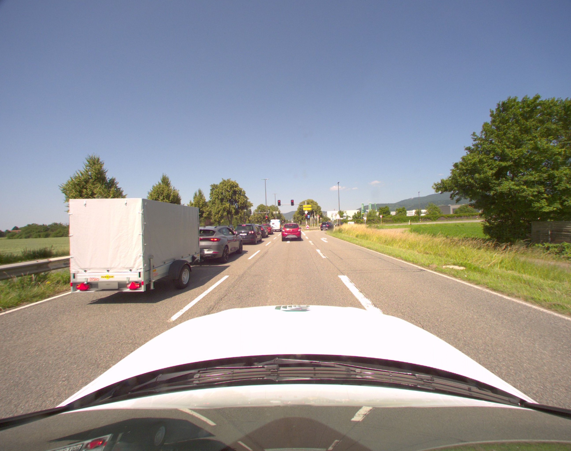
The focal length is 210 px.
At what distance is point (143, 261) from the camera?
4081 mm

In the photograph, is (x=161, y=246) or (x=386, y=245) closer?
(x=161, y=246)

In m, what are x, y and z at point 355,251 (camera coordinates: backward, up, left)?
(-11.20, -1.41, -3.47)

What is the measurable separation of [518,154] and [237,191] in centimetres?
6449

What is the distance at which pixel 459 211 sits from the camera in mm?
72703

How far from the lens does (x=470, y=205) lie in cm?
1562

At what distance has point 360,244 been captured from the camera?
46.4 ft

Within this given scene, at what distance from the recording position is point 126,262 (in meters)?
4.07

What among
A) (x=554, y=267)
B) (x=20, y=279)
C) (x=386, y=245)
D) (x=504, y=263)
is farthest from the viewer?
(x=386, y=245)

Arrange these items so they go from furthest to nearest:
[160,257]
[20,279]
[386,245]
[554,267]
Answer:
[386,245] → [554,267] → [20,279] → [160,257]

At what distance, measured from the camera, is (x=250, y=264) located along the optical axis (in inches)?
320

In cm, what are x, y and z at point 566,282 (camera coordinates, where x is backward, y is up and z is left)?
(-506, -137, -656)

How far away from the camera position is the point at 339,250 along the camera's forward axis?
1167 centimetres

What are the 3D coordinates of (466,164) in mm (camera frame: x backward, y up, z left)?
(-13275, 3683, -11001)

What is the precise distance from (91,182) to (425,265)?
2985 cm

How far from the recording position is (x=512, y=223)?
1402 cm

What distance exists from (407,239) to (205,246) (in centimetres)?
1157

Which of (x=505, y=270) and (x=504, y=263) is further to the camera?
(x=504, y=263)

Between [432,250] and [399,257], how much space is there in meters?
2.93

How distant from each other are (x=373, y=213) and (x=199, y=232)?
80.2m

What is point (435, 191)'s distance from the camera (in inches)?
601

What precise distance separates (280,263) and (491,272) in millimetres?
6360

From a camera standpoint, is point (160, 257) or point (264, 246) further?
point (264, 246)
